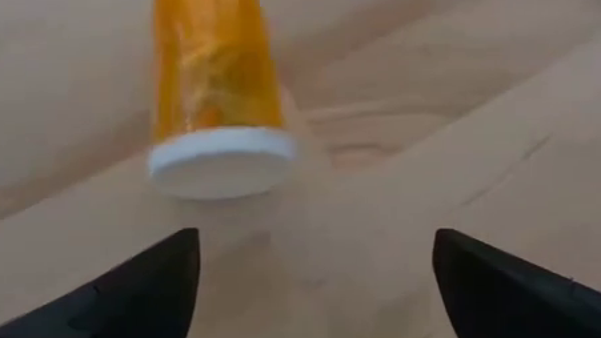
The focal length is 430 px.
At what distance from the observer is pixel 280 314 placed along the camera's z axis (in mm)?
150

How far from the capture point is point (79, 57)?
164 mm

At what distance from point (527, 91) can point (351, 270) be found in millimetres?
113

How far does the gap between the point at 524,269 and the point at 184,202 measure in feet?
0.366

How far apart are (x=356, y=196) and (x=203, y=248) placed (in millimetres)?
60

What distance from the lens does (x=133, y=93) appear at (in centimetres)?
16.4

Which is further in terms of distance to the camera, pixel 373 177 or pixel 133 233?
pixel 373 177

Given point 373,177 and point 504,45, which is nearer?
point 373,177

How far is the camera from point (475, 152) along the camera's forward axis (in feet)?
0.590

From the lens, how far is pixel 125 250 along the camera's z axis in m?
0.147

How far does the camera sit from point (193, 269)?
98 millimetres

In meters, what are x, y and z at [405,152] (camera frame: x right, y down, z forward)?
(0.042, -0.007, 0.175)

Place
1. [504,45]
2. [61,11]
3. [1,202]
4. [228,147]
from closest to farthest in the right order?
[228,147], [1,202], [61,11], [504,45]

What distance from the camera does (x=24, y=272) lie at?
140 mm

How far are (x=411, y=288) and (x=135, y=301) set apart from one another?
0.383ft

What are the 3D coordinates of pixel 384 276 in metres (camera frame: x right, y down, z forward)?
(0.031, 0.040, 0.159)

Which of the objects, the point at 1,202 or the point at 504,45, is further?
the point at 504,45

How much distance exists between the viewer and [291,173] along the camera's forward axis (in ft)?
0.540

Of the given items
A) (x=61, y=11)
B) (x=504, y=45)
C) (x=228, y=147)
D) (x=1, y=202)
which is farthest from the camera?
(x=504, y=45)

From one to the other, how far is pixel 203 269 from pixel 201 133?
0.180ft

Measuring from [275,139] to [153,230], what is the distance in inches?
2.34

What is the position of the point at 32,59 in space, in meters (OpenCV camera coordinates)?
(-0.103, -0.042, 0.161)

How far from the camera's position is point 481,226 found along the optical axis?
171 millimetres
